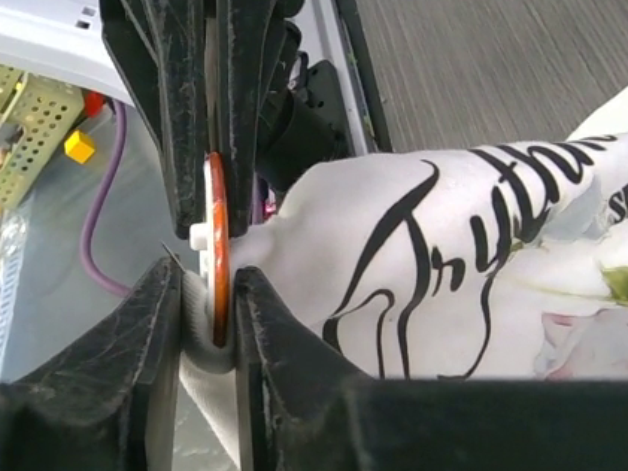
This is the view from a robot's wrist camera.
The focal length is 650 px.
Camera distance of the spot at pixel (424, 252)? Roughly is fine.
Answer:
I'd say 16 cm.
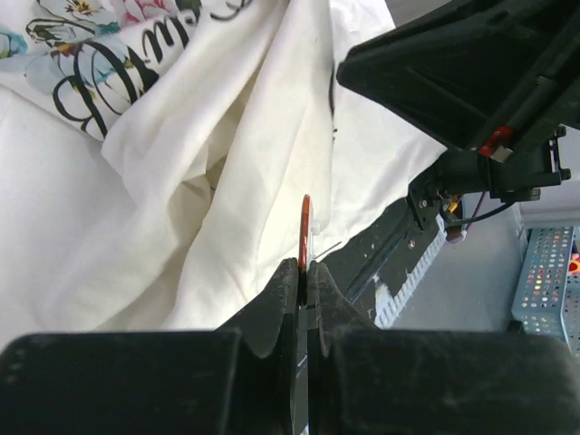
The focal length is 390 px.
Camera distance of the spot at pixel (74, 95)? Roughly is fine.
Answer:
I'd say 22 cm.
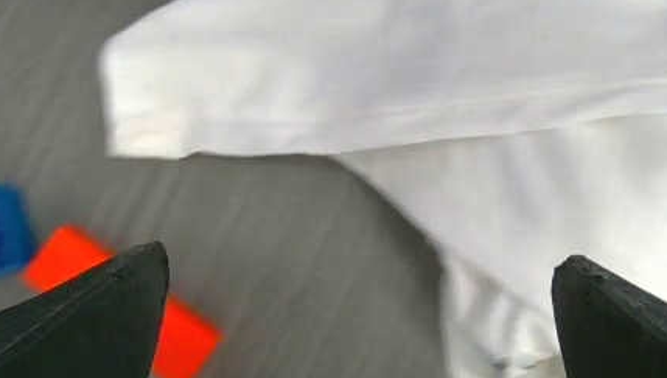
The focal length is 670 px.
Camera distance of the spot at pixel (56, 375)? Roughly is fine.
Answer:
I'd say 10 cm.
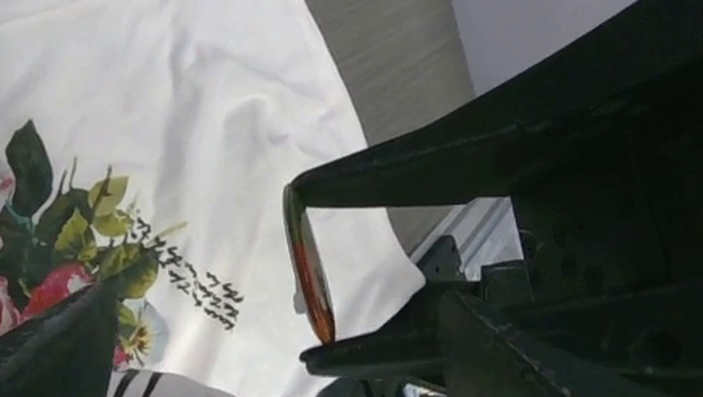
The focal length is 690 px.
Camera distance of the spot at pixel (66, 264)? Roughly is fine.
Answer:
I'd say 34 cm.
